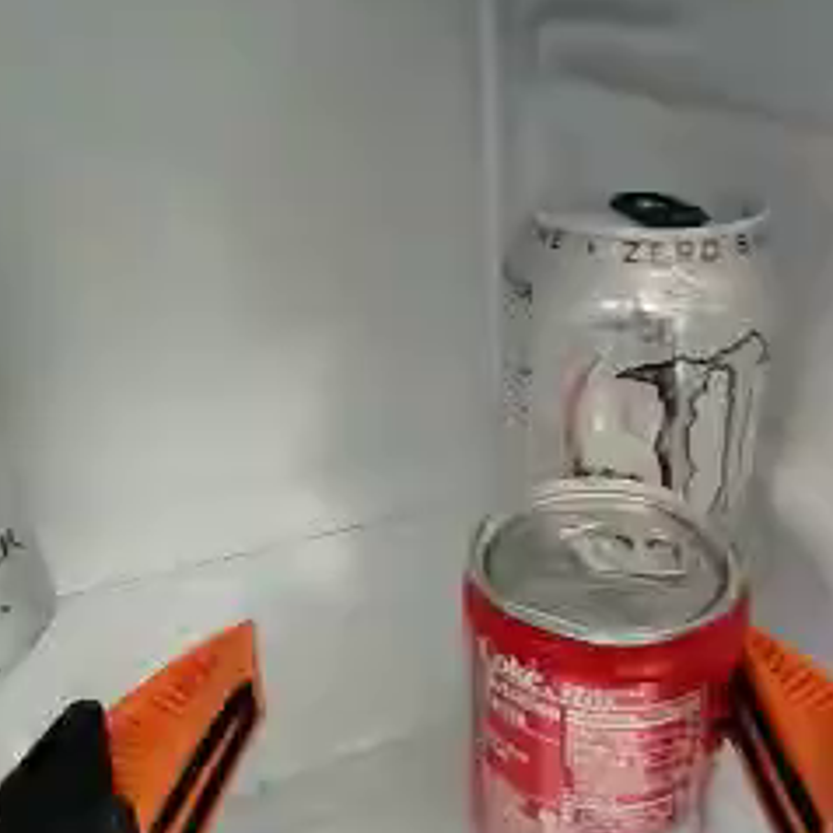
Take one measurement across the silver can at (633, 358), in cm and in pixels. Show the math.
Real size ~ 5.9 cm
Edges: (507, 339), (766, 378)
Apparent size = sqrt((766 - 507)**2 + (378 - 339)**2) = 262 px
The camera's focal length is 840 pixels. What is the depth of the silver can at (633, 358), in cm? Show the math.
Depth = focal length * real size / apparent size = 840 * 5.9 / 262 = 18.9 cm
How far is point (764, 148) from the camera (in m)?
0.207
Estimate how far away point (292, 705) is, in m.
0.393
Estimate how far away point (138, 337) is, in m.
0.299
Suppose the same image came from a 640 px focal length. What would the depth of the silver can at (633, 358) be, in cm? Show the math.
Depth = focal length * real size / apparent size = 640 * 5.9 / 262 = 14.4 cm
